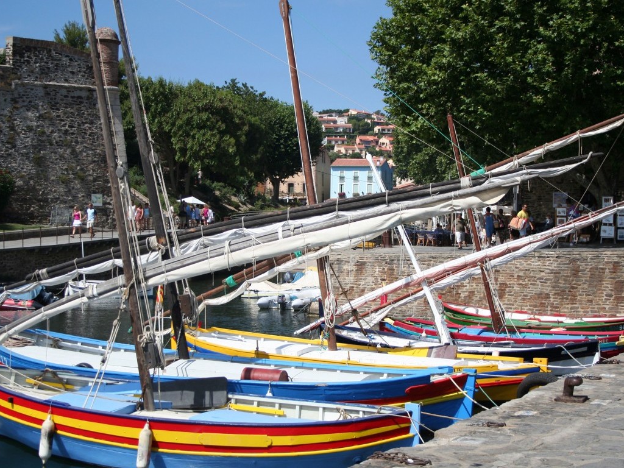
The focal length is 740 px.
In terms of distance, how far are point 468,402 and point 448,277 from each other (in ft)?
20.2

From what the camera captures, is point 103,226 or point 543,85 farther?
point 103,226

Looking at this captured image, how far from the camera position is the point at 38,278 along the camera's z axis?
1232 centimetres

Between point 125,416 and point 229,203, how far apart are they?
4807 centimetres

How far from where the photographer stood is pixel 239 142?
53.4 m

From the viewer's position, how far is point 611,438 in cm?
611

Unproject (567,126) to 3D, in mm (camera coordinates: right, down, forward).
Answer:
(8022, -3384, 23337)

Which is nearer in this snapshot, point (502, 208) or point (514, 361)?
point (514, 361)

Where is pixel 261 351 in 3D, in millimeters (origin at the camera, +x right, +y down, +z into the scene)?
(-974, 2245, 14204)

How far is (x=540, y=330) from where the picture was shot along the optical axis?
18.1m

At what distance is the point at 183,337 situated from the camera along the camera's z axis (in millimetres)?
13127

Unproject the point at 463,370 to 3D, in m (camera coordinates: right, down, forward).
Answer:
(2.49, 2.25, 12.20)

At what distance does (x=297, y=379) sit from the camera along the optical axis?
38.8ft

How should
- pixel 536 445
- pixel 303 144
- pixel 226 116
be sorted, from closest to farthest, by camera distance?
pixel 536 445, pixel 303 144, pixel 226 116

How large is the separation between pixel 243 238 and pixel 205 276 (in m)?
25.5

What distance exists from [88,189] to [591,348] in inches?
1244

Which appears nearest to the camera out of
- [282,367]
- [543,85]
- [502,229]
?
[282,367]

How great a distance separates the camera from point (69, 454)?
992 centimetres

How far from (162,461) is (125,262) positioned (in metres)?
2.59

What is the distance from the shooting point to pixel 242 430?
891 cm

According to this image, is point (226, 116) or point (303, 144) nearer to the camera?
point (303, 144)

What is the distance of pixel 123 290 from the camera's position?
1037 centimetres

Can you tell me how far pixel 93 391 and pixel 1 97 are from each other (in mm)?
30688
